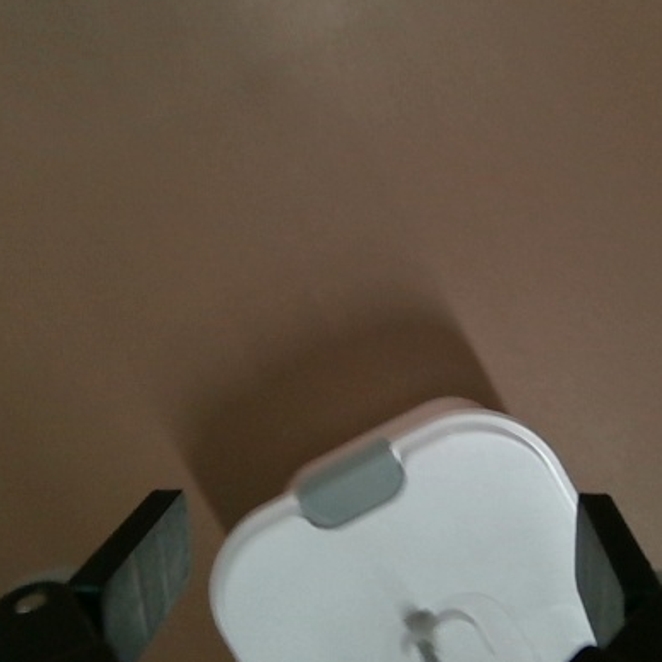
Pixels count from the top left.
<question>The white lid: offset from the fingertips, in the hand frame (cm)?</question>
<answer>2 centimetres to the right, then 14 centimetres down, then 25 centimetres forward.</answer>
